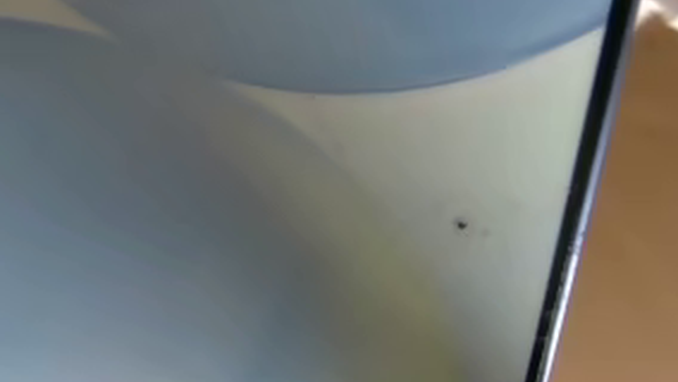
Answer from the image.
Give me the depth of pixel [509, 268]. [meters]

0.078

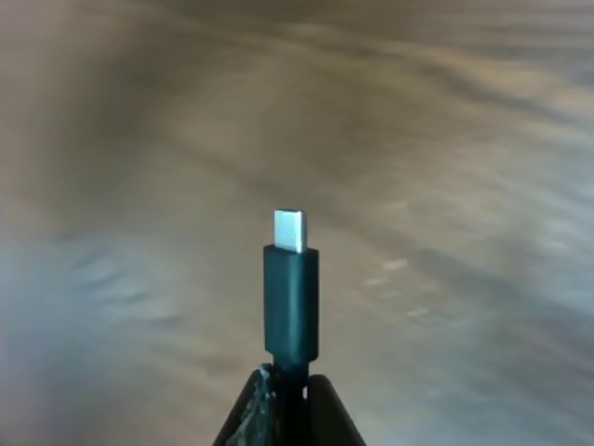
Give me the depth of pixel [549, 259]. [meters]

0.166

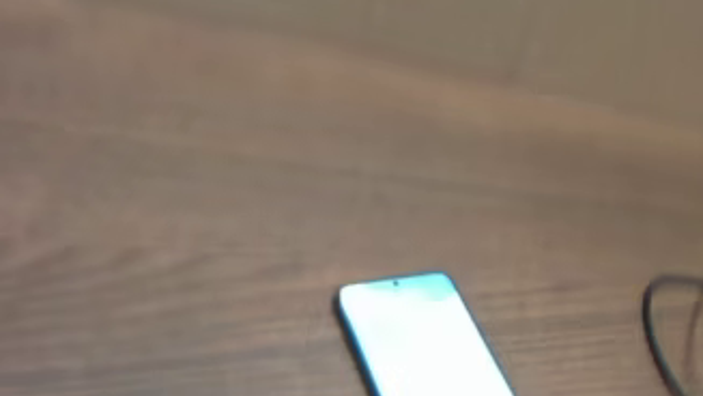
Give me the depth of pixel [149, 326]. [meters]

0.361

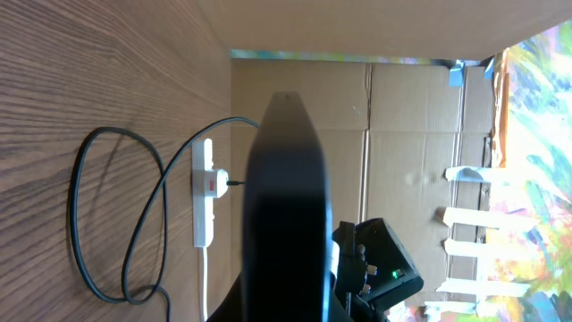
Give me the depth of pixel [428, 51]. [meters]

0.830

